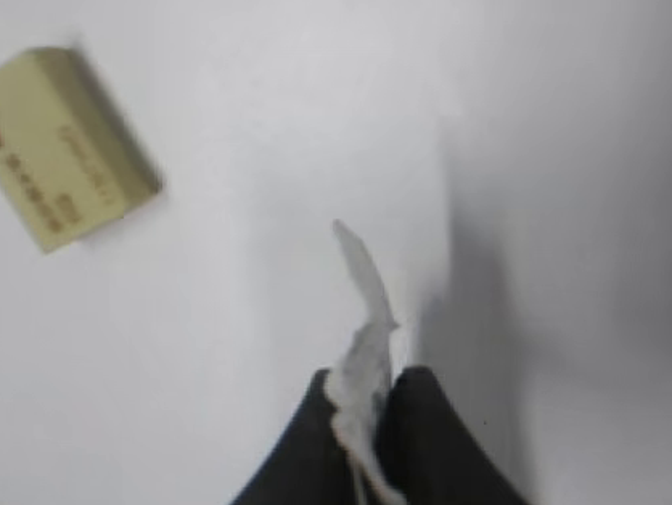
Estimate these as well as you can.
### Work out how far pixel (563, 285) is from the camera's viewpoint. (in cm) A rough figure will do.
14 cm.

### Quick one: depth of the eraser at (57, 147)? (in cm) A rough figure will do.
14 cm.

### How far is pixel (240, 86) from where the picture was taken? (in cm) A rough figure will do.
14 cm.

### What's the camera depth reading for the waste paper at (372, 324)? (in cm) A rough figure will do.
14 cm.

